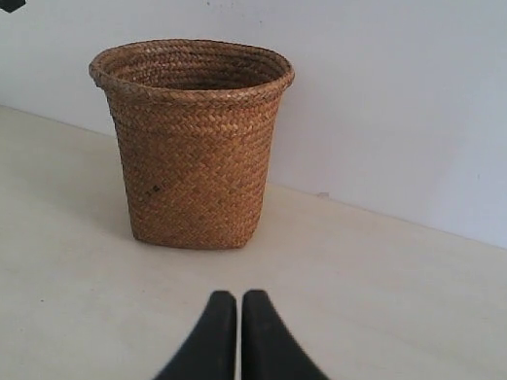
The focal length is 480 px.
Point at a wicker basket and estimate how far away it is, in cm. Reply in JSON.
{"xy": [194, 104], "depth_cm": 52.4}
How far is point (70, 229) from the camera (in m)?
0.699
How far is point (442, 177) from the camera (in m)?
0.679
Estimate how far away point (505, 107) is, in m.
0.598
